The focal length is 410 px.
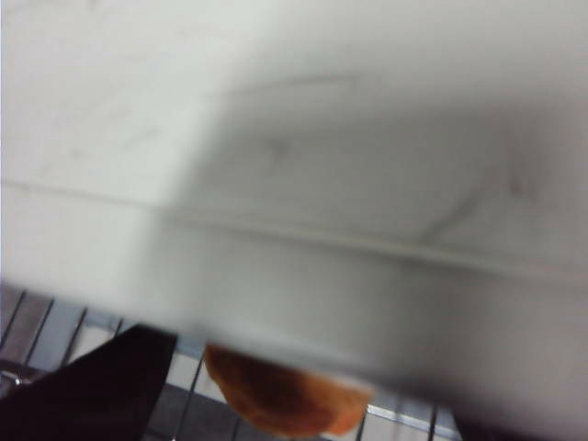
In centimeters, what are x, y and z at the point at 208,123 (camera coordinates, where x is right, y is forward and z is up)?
(-1.4, 6.3, 1.4)

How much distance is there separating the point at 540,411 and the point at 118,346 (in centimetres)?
8.6

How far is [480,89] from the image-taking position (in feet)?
0.177

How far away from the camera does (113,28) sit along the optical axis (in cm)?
7.3

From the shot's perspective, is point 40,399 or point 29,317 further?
point 29,317

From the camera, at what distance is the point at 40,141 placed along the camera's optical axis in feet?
0.232

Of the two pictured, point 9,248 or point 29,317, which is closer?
point 9,248

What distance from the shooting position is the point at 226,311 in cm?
5.4

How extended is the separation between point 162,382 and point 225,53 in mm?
86

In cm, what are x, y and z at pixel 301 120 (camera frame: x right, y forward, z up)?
(0.0, 5.9, 1.4)

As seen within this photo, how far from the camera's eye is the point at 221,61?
0.065 metres

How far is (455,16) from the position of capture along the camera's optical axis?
57 mm

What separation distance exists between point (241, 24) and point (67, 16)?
0.038m

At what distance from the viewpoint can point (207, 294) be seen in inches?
2.18

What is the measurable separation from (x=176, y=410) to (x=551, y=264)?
25.1cm

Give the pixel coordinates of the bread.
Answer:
[284,401]

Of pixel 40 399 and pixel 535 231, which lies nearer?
pixel 535 231

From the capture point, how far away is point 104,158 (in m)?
0.065
